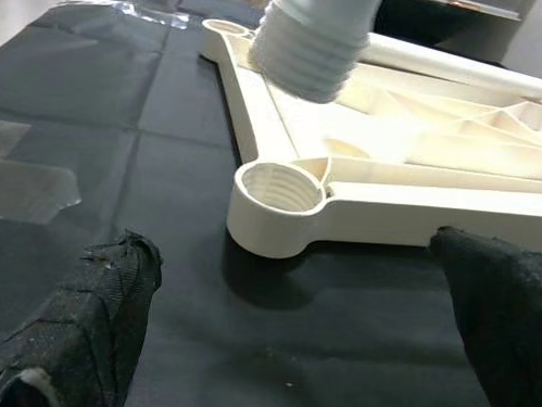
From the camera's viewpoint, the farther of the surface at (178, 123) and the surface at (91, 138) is the surface at (178, 123).
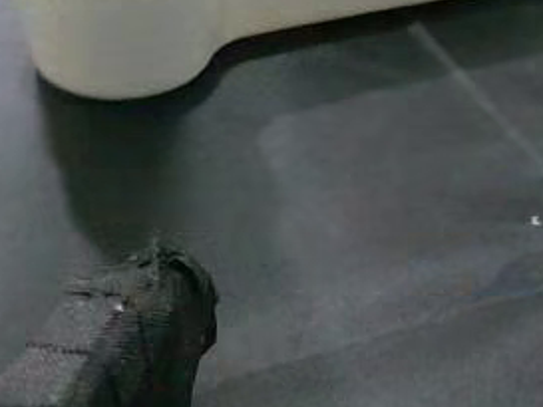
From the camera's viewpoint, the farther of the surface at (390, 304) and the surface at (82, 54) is the surface at (82, 54).
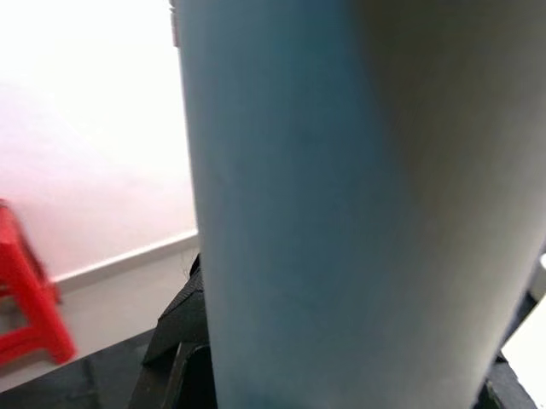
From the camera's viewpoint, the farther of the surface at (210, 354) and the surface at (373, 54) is the surface at (210, 354).
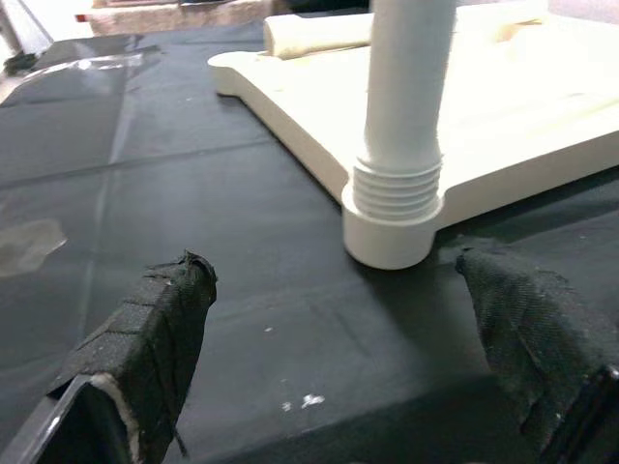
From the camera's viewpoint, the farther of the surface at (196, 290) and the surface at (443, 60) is the surface at (443, 60).
